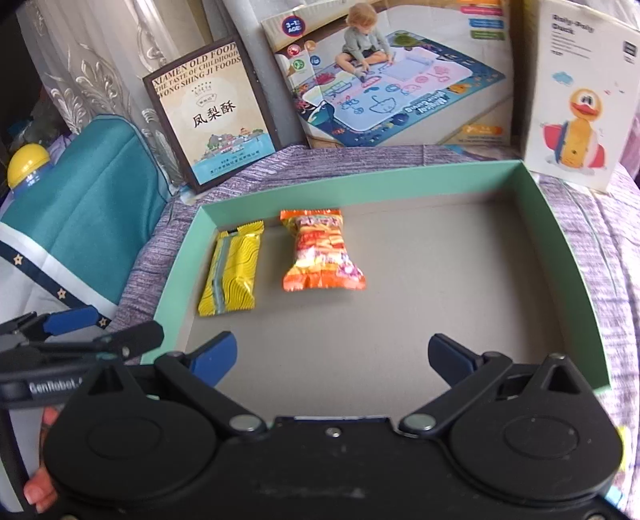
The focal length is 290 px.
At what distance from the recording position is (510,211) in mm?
285

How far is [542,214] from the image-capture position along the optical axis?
22.5 cm

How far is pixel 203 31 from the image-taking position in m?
0.351

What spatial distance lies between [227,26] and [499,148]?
0.464 metres

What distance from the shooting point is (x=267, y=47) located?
12.85 inches

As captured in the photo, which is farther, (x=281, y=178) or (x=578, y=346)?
(x=281, y=178)

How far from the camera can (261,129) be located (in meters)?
0.434

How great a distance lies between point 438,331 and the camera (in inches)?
9.25

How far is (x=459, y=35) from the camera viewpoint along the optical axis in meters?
0.250

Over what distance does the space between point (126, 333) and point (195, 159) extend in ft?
1.210

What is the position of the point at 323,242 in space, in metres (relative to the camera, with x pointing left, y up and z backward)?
(0.008, 0.019, -0.264)

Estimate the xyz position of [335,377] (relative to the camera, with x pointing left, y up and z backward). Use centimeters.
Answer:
(-0.3, -9.4, -23.6)

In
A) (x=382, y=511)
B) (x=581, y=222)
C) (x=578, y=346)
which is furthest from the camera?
(x=581, y=222)

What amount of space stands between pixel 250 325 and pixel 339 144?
0.300m

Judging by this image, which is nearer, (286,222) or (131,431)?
(131,431)

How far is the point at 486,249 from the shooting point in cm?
26.7

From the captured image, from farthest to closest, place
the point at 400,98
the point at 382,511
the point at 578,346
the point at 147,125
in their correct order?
the point at 147,125 > the point at 400,98 > the point at 578,346 > the point at 382,511

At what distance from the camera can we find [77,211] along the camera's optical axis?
32.3 centimetres

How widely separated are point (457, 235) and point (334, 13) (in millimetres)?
299

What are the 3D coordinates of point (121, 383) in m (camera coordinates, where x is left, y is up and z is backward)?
(0.057, -0.032, -0.061)

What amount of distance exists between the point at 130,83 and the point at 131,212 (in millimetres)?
227

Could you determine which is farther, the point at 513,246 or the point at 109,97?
the point at 109,97

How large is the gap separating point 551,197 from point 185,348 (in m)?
0.462
